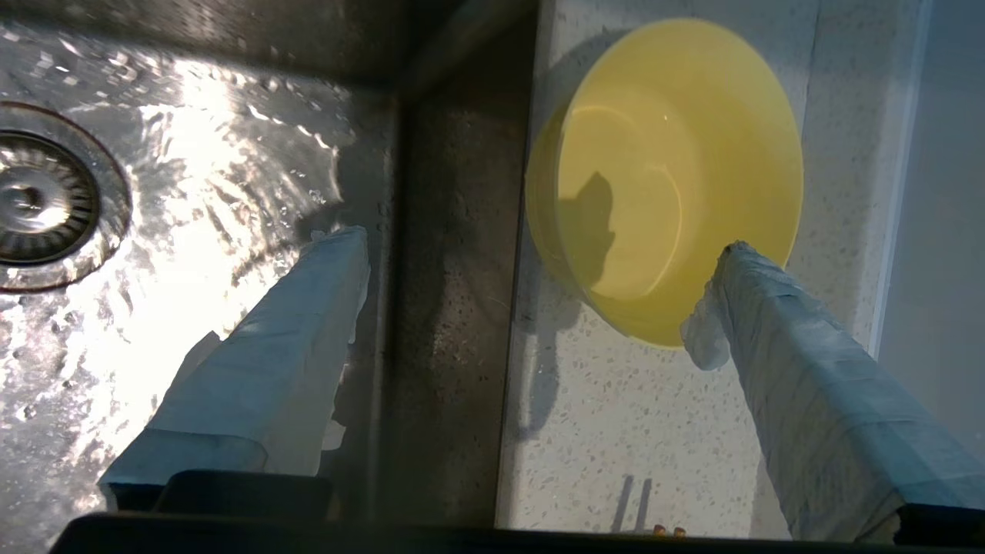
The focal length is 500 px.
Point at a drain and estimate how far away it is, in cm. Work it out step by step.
Pixel: (63, 187)
Edge pixels: (65, 119), (65, 284)
Apparent size = 284 − 119 = 165 px
Real size ≈ 11.3 cm
Depth = focal length × real size / apparent size = 500 × 11.3 / 165 = 34.2 cm
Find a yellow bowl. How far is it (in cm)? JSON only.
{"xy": [665, 168], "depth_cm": 24.7}
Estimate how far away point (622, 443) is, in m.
0.257
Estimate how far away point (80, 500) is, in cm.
35.2
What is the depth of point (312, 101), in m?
0.387
